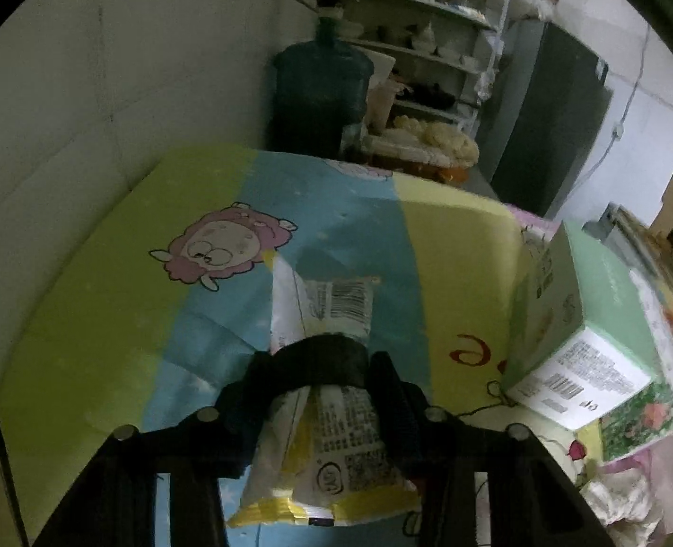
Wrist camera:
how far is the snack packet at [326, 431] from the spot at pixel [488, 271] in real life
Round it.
6 in

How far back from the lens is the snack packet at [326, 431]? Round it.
3 in

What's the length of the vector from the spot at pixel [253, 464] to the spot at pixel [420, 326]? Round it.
4 in

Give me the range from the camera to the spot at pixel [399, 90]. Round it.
41 in

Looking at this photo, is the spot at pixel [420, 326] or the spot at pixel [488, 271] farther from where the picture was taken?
the spot at pixel [488, 271]

